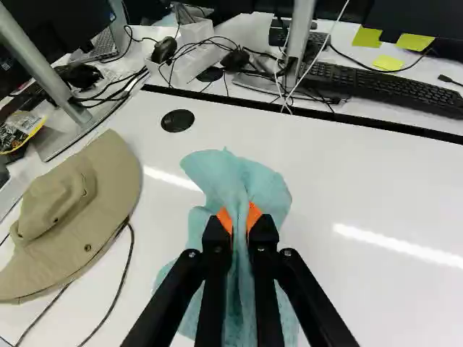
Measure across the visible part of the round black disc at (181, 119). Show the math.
Actual size ≈ 8.9 cm
Opposite edges: (161, 126), (193, 115)
Size in pixels = sqrt((193 - 161)^2 + (126 - 115)^2) = 34 px
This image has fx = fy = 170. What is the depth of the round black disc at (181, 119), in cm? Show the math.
Distance = focal length * actual size / size in pixels = 170 * 8.9 / 34 = 44.5 cm
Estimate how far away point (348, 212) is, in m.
0.32
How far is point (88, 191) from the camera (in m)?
0.32
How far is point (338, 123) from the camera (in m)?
0.43
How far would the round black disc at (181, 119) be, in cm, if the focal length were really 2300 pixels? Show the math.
Distance = focal length * actual size / size in pixels = 2300 * 8.9 / 34 = 602.1 cm
